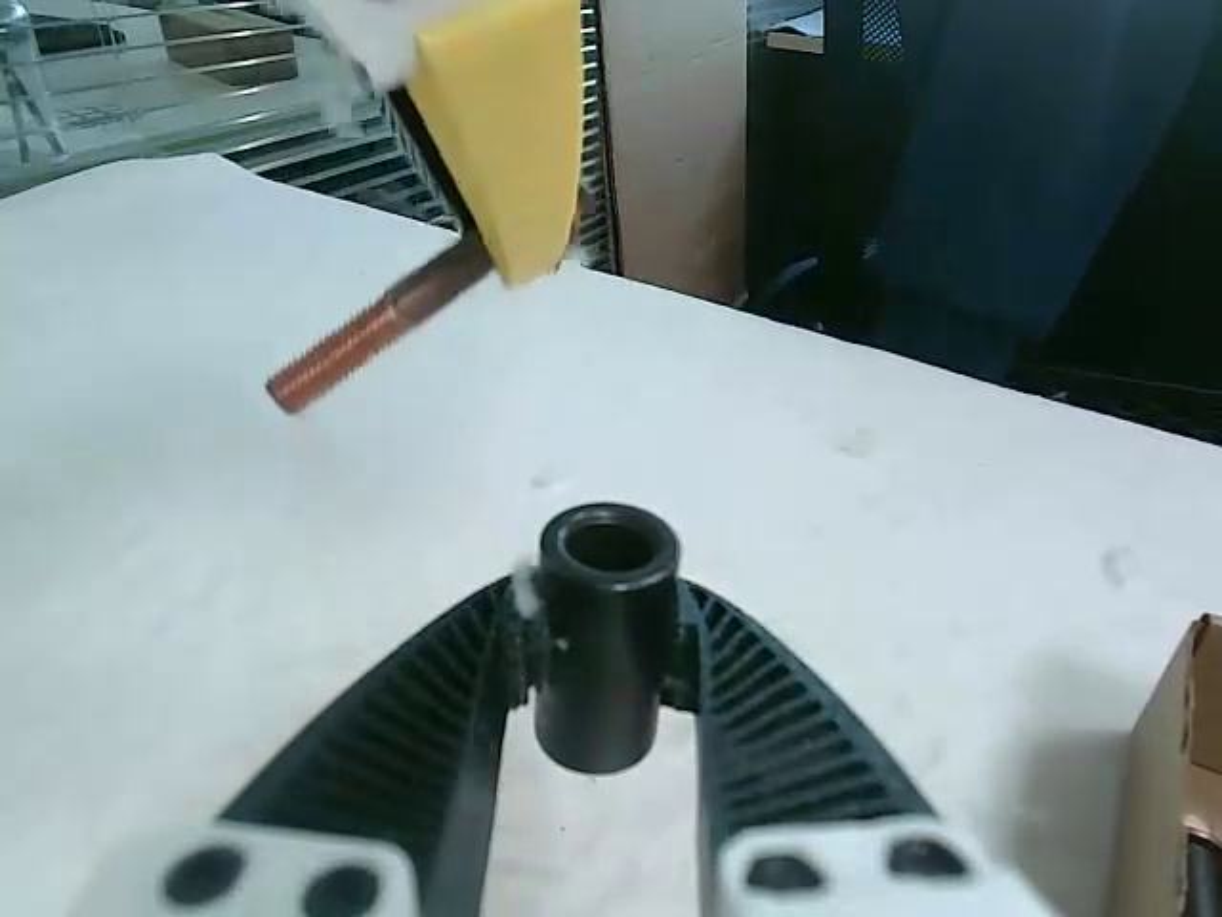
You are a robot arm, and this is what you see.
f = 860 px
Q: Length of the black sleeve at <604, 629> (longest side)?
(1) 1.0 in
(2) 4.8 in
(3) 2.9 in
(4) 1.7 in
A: 4
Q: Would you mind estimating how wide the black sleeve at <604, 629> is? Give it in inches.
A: 0.8 in.
